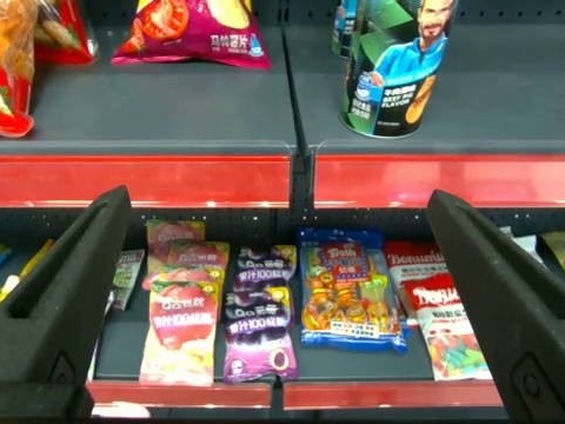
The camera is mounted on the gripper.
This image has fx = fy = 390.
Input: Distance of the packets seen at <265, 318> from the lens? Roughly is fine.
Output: approx. 0.62 m
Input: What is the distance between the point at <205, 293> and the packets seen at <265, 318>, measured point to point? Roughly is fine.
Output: approx. 0.11 m
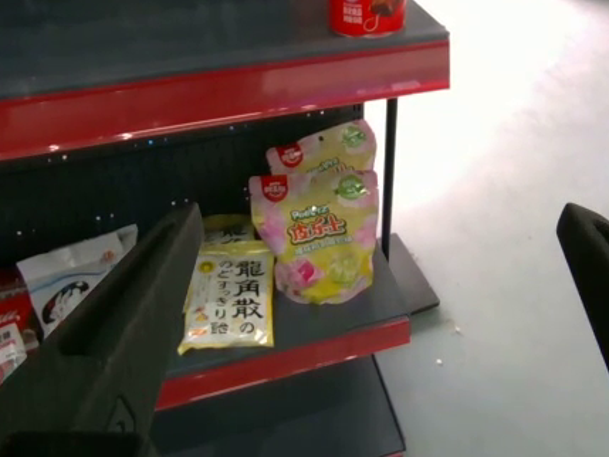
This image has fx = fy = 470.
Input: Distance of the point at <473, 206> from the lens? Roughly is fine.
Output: approx. 1.71 m
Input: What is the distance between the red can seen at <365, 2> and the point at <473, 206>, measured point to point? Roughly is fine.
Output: approx. 1.47 m
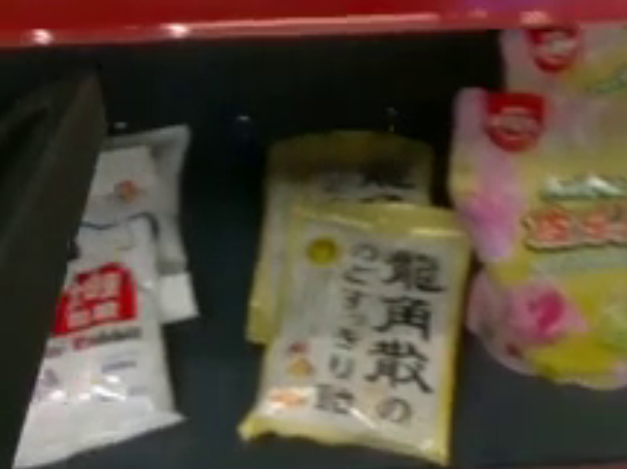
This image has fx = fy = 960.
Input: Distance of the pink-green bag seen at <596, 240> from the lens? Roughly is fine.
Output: approx. 0.57 m
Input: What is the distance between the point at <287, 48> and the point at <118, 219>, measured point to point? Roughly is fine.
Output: approx. 0.19 m
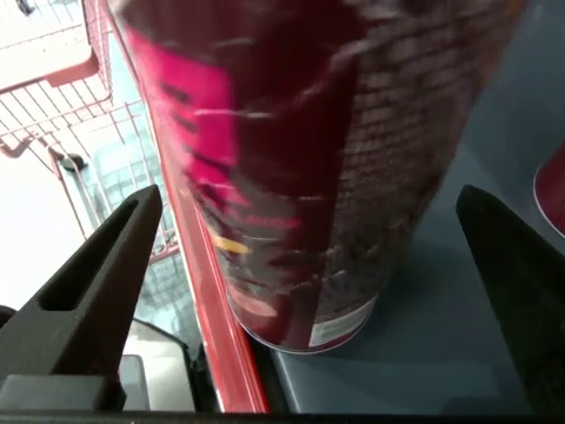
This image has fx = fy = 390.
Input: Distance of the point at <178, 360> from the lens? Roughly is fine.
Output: approx. 0.83 m
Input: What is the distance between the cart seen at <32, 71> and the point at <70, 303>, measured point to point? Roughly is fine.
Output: approx. 0.64 m
